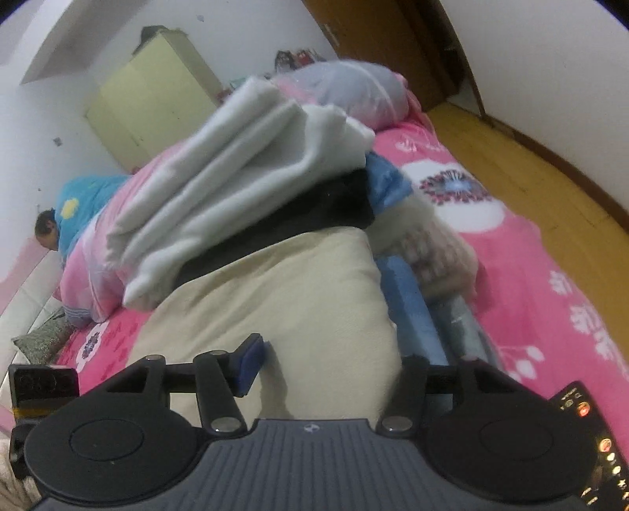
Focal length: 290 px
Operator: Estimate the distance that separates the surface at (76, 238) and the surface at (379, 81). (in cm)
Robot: Approximately 120.1 centimeters
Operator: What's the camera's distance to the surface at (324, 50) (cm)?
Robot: Approximately 168.0 centimeters
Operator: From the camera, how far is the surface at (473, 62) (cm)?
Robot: Approximately 110.7 centimeters
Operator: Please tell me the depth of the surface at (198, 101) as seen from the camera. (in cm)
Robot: Approximately 173.7 centimeters
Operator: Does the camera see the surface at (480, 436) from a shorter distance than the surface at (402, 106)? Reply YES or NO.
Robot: YES
